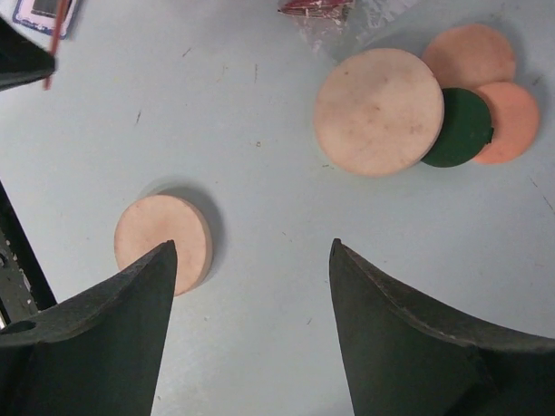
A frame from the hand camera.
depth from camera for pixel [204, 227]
313 mm
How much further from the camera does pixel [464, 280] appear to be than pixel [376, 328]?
183 mm
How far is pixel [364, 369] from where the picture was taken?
104 mm
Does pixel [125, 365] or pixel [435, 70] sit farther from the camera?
pixel [435, 70]
